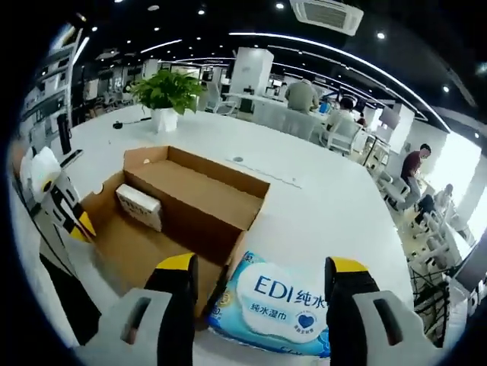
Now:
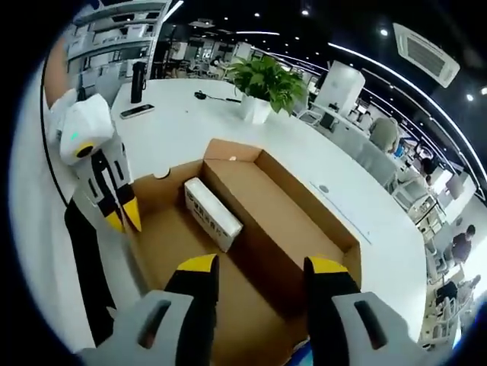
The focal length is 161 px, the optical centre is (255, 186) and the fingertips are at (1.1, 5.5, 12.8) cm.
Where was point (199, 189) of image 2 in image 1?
[125, 189]
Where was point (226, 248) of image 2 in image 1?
[159, 227]
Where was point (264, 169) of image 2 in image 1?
[176, 161]
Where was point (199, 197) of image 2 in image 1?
[126, 194]
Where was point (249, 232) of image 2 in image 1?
[168, 205]
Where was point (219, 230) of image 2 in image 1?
[146, 212]
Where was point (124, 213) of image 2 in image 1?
[81, 225]
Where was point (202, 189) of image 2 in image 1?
[128, 189]
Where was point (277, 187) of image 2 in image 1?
[190, 170]
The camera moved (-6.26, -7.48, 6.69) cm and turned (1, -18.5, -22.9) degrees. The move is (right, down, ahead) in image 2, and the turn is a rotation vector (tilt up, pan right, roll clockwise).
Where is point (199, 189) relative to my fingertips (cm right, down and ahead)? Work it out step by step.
Same point in image 1: (125, 189)
Lens distortion: too large to triangulate
Estimated depth ≈ 24.7 cm
Right of the camera ≈ -8.9 cm
Down from the camera ≈ 0.4 cm
Offset = (right, down, depth) - fingertips = (-8.9, 0.4, 24.7) - (1.1, 5.5, 12.8) = (-10.0, -5.1, 11.9) cm
Between the fingers? no
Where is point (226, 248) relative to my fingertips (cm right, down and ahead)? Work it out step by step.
Same point in image 1: (159, 227)
Lens distortion: too large to triangulate
Estimated depth ≈ 24.1 cm
Right of the camera ≈ -4.6 cm
Down from the camera ≈ 9.9 cm
Offset = (right, down, depth) - fingertips = (-4.6, 9.9, 24.1) - (1.1, 5.5, 12.8) = (-5.7, 4.4, 11.3) cm
Between the fingers? no
